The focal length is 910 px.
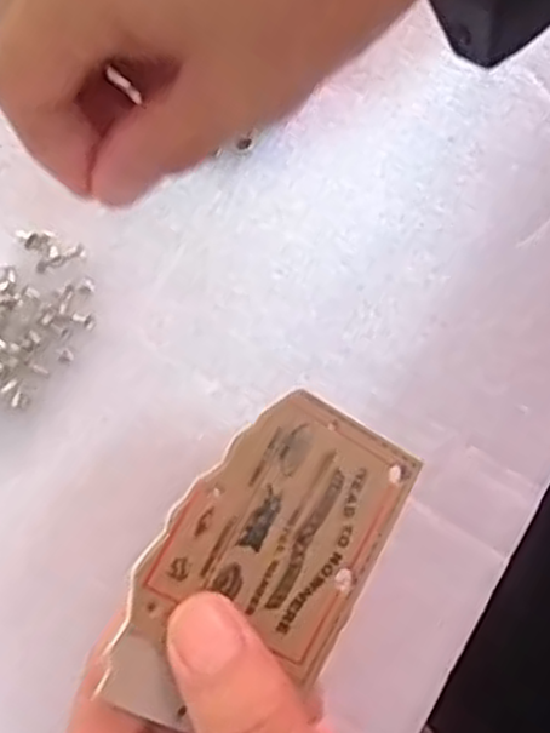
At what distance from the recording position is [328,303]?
0.973 ft

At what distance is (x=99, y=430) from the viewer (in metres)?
0.297

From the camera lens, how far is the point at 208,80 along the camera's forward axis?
21.0cm

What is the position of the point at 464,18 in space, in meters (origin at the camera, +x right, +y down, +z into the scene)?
(0.052, -0.096, 0.242)

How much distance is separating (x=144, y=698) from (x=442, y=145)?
0.191 metres

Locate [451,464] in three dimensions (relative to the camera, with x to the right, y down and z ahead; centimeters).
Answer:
(5.6, 3.1, 28.8)

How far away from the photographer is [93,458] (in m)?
0.297

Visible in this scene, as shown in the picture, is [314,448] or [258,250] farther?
[258,250]

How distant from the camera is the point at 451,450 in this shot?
0.948ft

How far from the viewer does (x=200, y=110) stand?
21.8 cm

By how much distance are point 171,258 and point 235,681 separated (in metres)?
0.141

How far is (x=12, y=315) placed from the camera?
30.0cm

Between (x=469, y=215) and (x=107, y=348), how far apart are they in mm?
126

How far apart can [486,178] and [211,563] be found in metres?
0.156

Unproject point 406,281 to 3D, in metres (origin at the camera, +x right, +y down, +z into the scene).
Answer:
(0.043, -0.028, 0.295)

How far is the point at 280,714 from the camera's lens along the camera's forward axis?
0.684 feet

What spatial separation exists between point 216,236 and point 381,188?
57 mm

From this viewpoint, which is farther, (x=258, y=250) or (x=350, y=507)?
(x=258, y=250)

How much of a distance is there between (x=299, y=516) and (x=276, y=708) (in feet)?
0.153

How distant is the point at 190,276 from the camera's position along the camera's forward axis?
0.300m

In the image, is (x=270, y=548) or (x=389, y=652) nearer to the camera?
(x=270, y=548)
